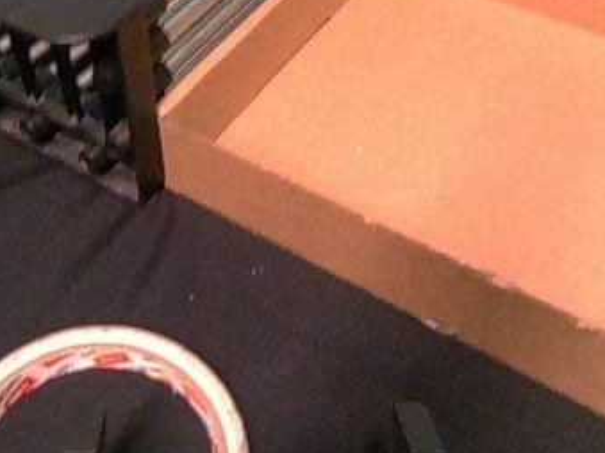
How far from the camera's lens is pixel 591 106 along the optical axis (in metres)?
0.319

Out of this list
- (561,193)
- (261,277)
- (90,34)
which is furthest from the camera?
(561,193)

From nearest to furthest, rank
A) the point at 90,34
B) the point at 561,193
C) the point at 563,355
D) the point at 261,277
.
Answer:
1. the point at 90,34
2. the point at 563,355
3. the point at 261,277
4. the point at 561,193

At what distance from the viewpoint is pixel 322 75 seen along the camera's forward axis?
322 mm

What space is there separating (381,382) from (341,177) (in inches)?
3.50

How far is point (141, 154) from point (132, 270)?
0.137 ft

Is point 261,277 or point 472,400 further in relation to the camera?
point 261,277

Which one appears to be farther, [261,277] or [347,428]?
[261,277]

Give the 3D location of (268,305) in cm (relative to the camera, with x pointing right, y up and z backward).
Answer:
(-1.2, -2.7, -24.3)

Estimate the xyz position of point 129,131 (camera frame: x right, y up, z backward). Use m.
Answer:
(-0.060, 0.033, -0.239)

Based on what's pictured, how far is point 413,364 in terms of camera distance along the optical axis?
234mm

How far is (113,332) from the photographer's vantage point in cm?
22.5

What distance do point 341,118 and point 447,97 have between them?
0.050 m

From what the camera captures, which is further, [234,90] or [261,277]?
[234,90]

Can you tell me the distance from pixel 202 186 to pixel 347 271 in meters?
0.062

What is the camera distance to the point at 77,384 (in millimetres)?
220

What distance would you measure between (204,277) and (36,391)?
68 mm

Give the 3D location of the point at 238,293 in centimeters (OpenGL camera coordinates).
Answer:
(-2.3, -2.3, -24.6)

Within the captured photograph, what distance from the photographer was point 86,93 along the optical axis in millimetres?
286

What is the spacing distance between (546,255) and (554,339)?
0.056 m

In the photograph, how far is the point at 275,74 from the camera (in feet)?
1.044

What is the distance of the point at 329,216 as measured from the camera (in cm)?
23.3

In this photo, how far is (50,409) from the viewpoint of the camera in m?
0.214
